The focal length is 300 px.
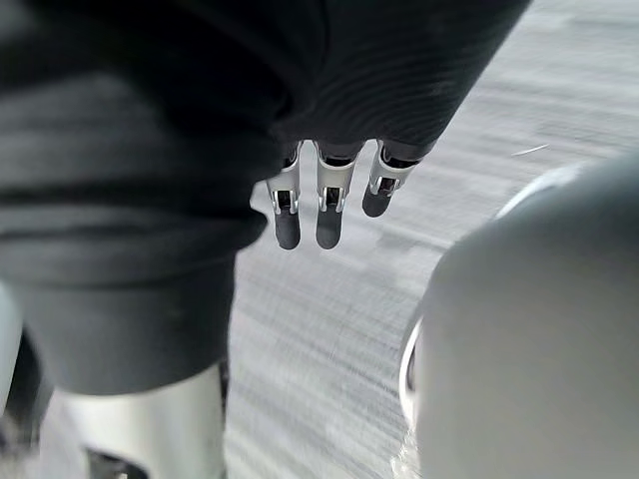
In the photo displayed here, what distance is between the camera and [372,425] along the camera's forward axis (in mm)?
515

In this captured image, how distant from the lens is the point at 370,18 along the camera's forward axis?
4.8 cm

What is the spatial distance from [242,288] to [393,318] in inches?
13.98

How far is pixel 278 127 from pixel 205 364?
0.05 metres

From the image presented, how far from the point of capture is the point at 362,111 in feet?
0.24

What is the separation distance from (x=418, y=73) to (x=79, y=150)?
0.06m

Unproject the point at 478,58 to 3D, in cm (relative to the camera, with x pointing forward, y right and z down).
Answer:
(6.3, 3.5, -4.1)

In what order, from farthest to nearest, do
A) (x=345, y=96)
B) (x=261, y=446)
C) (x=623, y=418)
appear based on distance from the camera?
(x=261, y=446)
(x=623, y=418)
(x=345, y=96)

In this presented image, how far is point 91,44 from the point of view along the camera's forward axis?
0.111 feet

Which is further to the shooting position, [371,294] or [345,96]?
[371,294]

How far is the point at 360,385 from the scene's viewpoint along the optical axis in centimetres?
53.5

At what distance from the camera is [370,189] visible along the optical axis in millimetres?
164

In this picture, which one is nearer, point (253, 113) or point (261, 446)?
point (253, 113)

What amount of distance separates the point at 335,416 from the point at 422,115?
57.6 cm

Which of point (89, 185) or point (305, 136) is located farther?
point (305, 136)

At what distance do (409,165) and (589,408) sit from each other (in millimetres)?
162

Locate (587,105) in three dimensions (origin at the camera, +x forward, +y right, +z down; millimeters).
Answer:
(446, 417, -222)

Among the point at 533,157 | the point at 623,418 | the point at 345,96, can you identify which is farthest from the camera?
the point at 533,157

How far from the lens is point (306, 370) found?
1.945 feet

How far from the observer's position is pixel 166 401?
6.2 cm

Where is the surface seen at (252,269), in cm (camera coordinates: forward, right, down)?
(69.9, -13.6, 4.1)

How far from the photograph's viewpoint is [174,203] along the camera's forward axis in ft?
0.16

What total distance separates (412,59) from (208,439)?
9.4 cm
